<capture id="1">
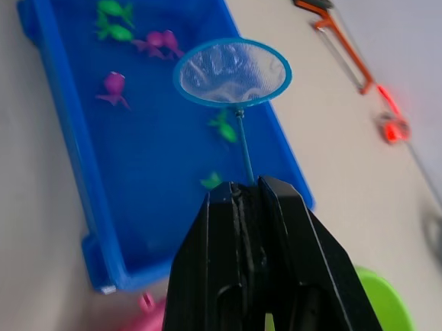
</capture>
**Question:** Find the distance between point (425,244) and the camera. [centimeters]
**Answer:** Point (425,244) sits about 48.8 cm away.

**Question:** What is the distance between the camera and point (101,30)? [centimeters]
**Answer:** Roughly 28.8 cm.

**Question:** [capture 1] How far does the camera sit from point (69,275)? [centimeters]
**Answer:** It's roughly 22.3 cm from the lens.

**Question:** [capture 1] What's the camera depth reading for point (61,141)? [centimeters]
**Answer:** 25.1 cm, roughly.

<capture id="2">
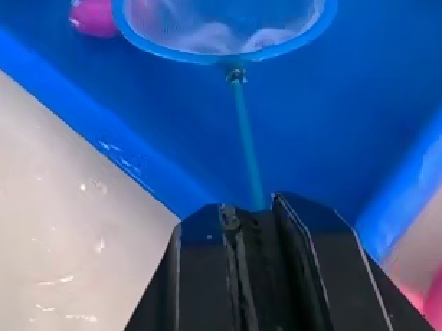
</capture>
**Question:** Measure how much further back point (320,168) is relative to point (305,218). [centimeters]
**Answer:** I'd say 11.9 cm.

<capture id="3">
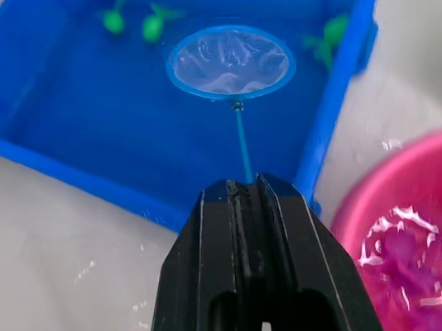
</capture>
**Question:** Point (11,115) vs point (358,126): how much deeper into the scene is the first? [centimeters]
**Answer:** About 5.2 cm.

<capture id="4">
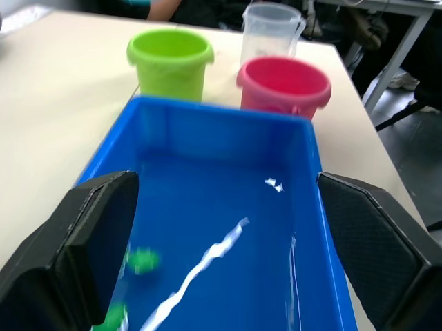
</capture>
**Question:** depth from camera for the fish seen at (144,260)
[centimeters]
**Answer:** It's roughly 21.5 cm from the lens.

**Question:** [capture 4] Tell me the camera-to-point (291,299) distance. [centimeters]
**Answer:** Its depth is about 21.4 cm.

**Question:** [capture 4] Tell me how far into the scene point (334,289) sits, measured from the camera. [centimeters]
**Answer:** Estimated at 16.1 cm.

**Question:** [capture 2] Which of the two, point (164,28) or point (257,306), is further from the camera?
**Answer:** Farther: point (164,28)

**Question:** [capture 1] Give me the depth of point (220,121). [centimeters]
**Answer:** It's 32.2 cm away.

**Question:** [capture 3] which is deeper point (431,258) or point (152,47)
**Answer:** It would be point (152,47).

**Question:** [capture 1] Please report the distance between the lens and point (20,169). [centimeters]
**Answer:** Its depth is about 23.4 cm.

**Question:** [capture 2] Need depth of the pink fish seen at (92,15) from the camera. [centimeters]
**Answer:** I'd estimate 22.3 cm.

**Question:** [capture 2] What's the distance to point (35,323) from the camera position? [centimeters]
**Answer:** That's 22.9 cm.

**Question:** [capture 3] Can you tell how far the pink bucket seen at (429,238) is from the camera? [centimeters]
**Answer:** Around 18.4 cm.

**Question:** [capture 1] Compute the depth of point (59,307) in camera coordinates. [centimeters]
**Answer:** I'd say 21.4 cm.

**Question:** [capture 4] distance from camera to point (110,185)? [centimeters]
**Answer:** 7.3 cm or so.

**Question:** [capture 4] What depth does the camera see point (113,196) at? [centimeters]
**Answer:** Somewhere near 7.1 cm.

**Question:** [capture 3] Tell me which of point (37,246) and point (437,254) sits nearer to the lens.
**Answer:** point (437,254)

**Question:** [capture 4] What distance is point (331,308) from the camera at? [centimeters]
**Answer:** Somewhere near 16.0 cm.

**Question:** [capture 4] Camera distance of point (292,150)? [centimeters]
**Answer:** It's about 30.6 cm away.

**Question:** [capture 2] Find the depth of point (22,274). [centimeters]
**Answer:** It's roughly 23.4 cm from the lens.

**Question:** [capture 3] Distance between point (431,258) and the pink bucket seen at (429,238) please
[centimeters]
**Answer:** I get 1.2 cm.

